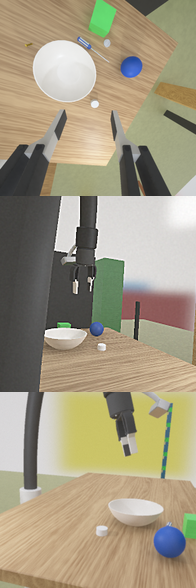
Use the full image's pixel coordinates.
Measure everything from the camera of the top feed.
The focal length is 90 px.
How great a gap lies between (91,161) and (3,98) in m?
0.459

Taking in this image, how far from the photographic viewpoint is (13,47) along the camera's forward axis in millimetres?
238

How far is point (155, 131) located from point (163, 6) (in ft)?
6.003

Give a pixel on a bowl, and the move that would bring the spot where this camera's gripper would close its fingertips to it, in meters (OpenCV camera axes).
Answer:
[64,71], offset (-0.093, -0.107, 0.158)

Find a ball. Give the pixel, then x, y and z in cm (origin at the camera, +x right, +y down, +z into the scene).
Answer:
(131, 67), at (9.8, -9.1, 25.9)

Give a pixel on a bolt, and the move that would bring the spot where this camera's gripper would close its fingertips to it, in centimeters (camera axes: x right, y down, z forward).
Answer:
[28, 44], offset (-17.4, -16.6, 11.7)

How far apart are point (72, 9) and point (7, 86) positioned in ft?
0.949

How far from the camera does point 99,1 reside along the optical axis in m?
0.201

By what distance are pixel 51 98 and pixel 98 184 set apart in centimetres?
247.1

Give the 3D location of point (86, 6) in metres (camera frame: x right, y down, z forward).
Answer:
(-0.030, -0.246, 0.239)

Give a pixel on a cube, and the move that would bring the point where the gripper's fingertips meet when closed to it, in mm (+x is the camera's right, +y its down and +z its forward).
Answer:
(101, 18), offset (22, -214, 92)

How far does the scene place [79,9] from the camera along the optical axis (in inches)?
9.36

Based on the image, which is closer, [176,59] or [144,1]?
[144,1]

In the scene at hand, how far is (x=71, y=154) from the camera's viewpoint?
16.31 inches

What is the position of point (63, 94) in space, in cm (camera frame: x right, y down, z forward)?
(-11.0, -1.3, 28.3)

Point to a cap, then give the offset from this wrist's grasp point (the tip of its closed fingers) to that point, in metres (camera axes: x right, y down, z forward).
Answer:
(94, 103), offset (0.000, -0.003, 0.205)

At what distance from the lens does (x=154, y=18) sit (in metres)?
0.992

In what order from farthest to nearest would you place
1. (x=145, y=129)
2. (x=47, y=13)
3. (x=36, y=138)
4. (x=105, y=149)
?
(x=145, y=129) → (x=105, y=149) → (x=36, y=138) → (x=47, y=13)

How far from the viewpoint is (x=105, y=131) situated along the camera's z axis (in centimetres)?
40.6

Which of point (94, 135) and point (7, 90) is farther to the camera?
point (94, 135)

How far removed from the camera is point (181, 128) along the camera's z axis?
1.820 m

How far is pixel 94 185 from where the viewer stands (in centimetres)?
189.2

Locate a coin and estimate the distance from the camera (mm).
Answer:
(106, 43), 278 mm
